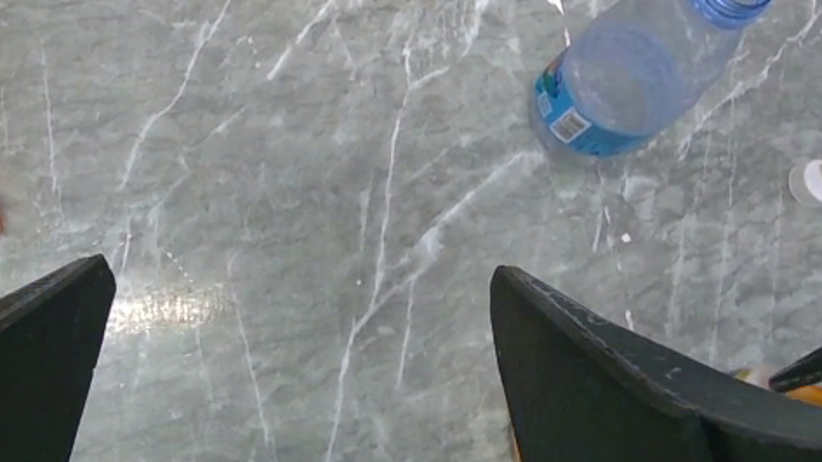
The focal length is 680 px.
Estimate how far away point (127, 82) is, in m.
0.379
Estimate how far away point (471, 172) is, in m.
0.397
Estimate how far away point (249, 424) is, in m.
0.341
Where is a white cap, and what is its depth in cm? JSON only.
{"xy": [815, 178], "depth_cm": 43.5}
